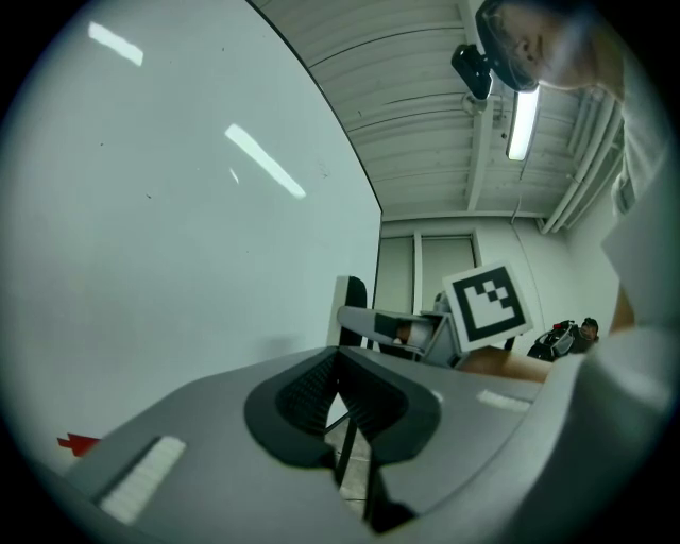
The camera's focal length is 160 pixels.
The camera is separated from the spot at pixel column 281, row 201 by 21.4 centimetres.
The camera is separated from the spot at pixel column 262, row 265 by 19.3 centimetres.
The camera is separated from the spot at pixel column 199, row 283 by 12.6 centimetres.
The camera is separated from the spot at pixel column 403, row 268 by 177.2 centimetres.
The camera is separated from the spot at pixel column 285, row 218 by 22.3 centimetres.
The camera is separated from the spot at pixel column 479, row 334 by 9.5 centimetres.
